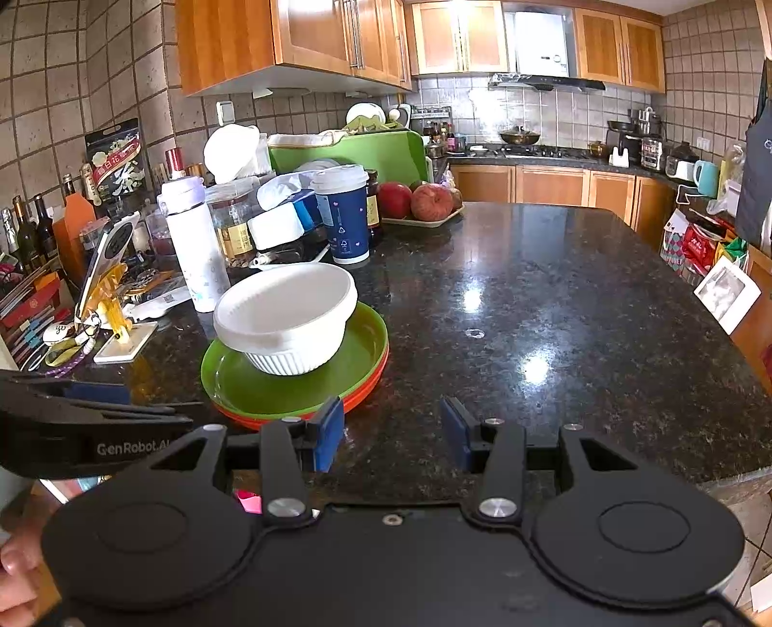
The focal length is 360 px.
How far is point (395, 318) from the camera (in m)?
0.424
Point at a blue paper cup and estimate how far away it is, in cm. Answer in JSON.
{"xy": [338, 188], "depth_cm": 49.8}
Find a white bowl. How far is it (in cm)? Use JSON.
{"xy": [285, 316], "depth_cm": 34.3}
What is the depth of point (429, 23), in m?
2.126
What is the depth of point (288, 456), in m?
0.073
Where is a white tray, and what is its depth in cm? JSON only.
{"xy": [433, 225], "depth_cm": 67.7}
